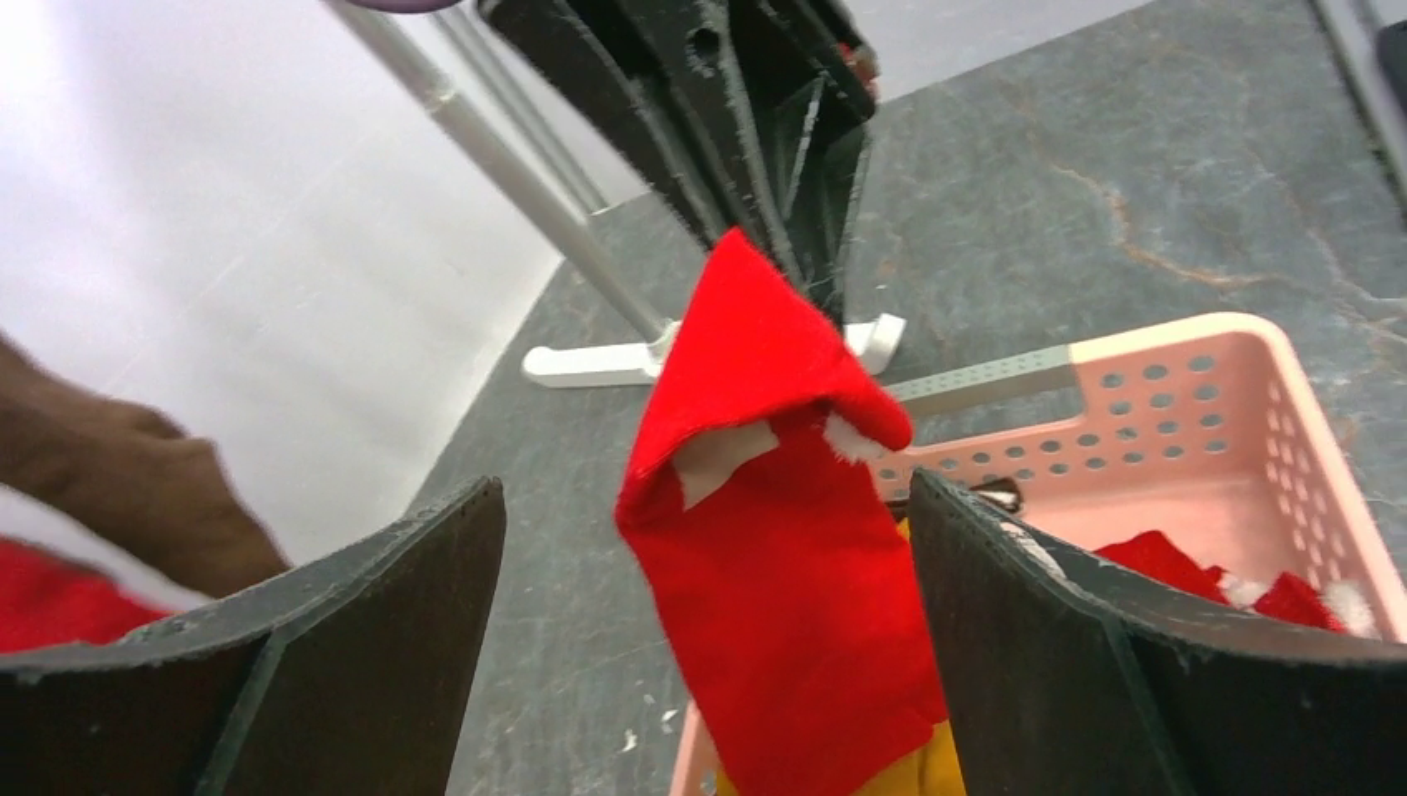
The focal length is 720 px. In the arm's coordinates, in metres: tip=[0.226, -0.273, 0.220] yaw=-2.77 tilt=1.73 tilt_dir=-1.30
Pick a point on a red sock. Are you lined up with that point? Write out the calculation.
Red sock: at (754, 521)
Where the gripper would land, going straight down: (863, 650)
Gap right in the image ≈ -0.005 m
Gap up in the image ≈ 0.015 m
Image right, in the arm's axes = (cos(yaw), sin(yaw)) = (cos(-2.77), sin(-2.77)) = (-0.932, -0.363)
Image up, in the arm's axes = (-sin(yaw), cos(yaw)) = (0.363, -0.932)
Move = gap right × image right + gap up × image up = -0.005 × (-0.932, -0.363) + 0.015 × (0.363, -0.932) = (0.010, -0.012) m
Goal = tip + move = (0.226, -0.273) + (0.010, -0.012) = (0.236, -0.285) m
Distance to move = √(0.010² + (-0.012)²) = 0.016 m
Lined up (within 0.02 m)? 0.016 < 0.02, so yes
